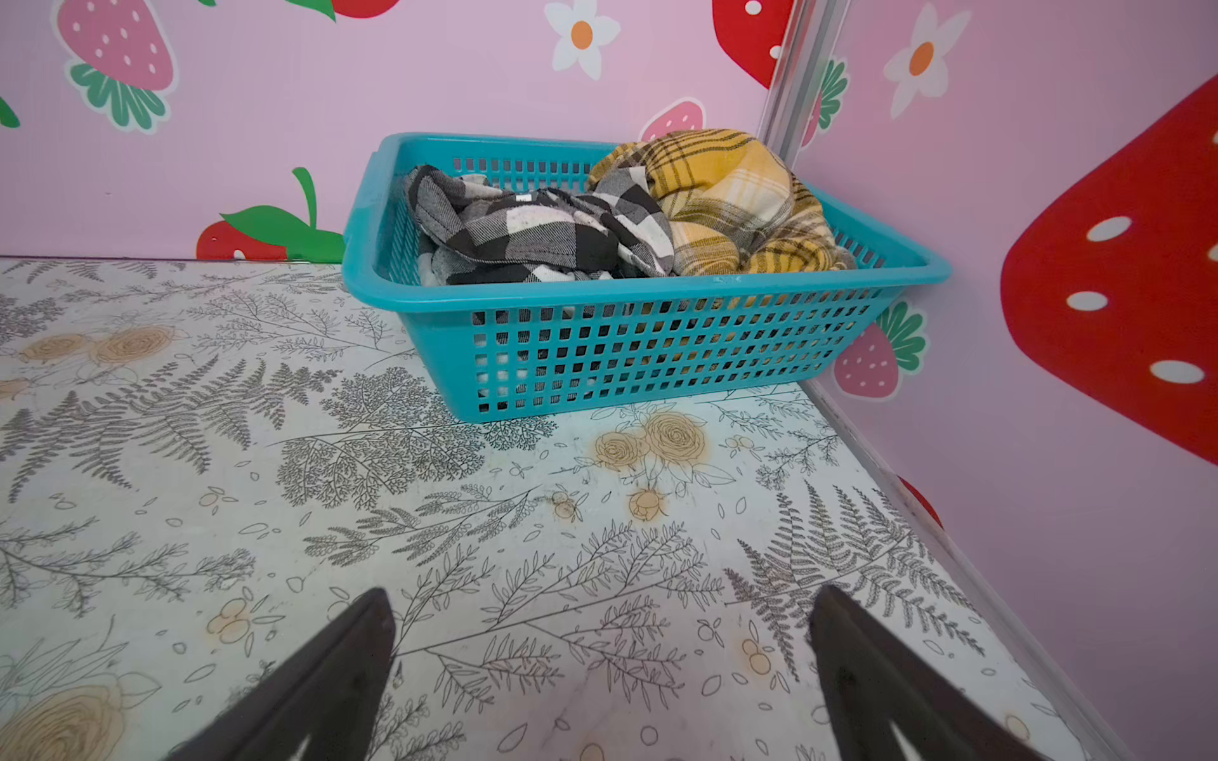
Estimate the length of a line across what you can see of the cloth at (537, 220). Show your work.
Real size ≈ 16.9 cm
Edges: (418, 225), (664, 216)
Apparent size = √((664 − 418)² + (225 − 216)²) = 246 px
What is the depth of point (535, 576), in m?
0.20
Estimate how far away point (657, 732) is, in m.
0.16
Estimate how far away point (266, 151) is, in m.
0.36
